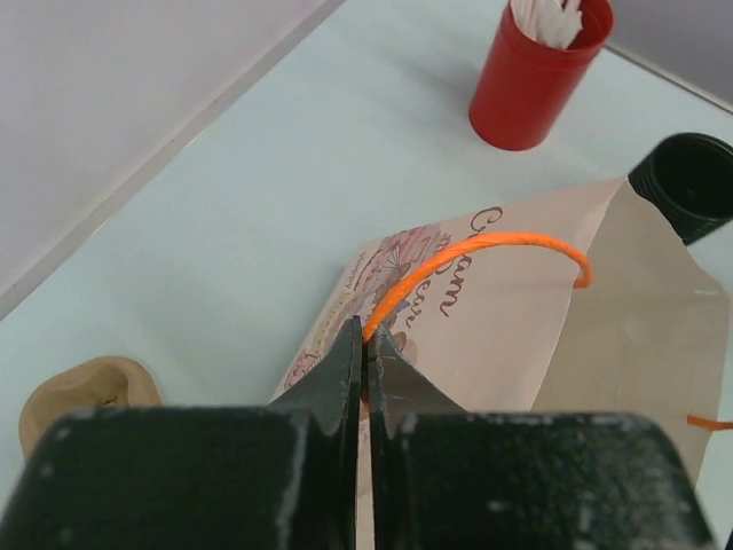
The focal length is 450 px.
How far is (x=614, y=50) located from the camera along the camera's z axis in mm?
640

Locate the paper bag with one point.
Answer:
(493, 345)

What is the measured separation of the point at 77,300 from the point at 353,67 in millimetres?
438

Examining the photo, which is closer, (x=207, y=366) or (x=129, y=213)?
(x=207, y=366)

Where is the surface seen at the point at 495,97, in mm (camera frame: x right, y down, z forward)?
(141, -204, 502)

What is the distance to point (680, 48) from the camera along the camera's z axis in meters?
0.62

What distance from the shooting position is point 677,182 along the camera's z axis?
1.410 feet

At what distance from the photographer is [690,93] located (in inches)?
23.92

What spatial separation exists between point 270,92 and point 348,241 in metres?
0.23

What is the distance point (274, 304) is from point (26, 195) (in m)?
0.27

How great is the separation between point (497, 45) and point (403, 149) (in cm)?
15.2

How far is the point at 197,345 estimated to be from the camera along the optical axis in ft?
1.51

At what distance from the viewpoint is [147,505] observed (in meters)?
0.03

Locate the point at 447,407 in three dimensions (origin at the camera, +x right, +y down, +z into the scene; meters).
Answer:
(0.014, 0.023, 0.081)

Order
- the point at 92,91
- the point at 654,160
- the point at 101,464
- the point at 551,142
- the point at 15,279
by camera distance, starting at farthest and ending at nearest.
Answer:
1. the point at 551,142
2. the point at 15,279
3. the point at 92,91
4. the point at 654,160
5. the point at 101,464

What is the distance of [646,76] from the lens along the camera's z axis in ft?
1.99

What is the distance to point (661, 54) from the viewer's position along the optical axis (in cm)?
63.6

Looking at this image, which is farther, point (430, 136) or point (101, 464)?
point (430, 136)
